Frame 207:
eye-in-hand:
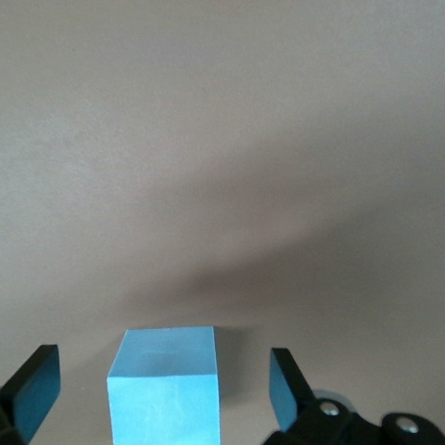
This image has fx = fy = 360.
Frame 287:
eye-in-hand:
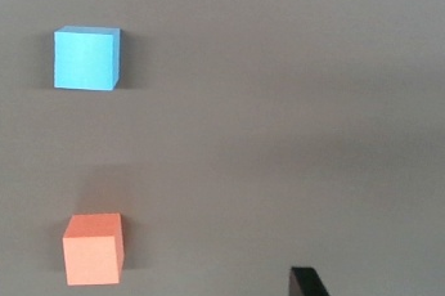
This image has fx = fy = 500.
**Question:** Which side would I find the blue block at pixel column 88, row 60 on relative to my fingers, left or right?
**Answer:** left

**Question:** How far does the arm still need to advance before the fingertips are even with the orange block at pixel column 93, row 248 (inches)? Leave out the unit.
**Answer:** 16

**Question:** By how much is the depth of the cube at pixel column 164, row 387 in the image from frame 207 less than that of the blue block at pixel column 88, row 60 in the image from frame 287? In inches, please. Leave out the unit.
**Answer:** 13

